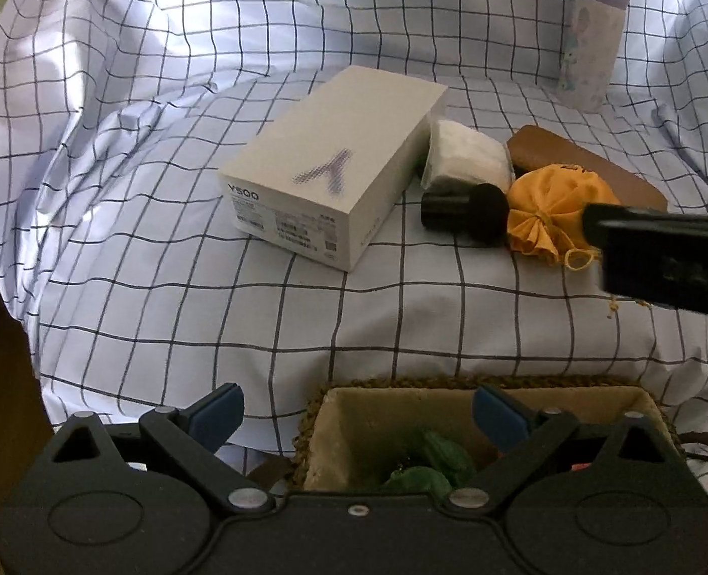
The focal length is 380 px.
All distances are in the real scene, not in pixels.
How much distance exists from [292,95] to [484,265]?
0.944ft

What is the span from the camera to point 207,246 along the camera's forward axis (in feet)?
0.810

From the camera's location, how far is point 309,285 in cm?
22.2

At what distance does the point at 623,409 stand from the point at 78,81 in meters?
0.533

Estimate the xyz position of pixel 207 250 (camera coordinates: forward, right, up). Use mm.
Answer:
(246, -101, 26)

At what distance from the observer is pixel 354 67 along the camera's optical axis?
0.295m

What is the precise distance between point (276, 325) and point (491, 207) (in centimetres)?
14.8

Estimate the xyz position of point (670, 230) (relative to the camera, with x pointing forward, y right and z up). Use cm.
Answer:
(7.0, 8.1, 1.5)

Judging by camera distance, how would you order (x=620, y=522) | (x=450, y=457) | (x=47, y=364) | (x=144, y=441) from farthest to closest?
(x=47, y=364) → (x=450, y=457) → (x=144, y=441) → (x=620, y=522)

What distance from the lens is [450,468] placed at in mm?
181

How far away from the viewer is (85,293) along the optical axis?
23.5cm

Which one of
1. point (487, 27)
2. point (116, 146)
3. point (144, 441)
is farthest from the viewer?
point (487, 27)

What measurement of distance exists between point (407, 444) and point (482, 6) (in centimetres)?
46.9

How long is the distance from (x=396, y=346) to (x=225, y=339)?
3.83 inches

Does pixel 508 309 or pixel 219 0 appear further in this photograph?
pixel 219 0

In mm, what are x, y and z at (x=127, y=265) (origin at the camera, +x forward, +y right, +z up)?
(244, -170, 18)

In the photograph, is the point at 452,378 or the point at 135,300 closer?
the point at 452,378

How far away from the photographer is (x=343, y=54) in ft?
1.328

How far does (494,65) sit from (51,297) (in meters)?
0.552

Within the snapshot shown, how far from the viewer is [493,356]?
7.63 inches

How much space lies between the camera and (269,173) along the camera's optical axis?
208 mm

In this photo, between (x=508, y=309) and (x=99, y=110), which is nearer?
(x=508, y=309)

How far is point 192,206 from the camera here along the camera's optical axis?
10.70 inches
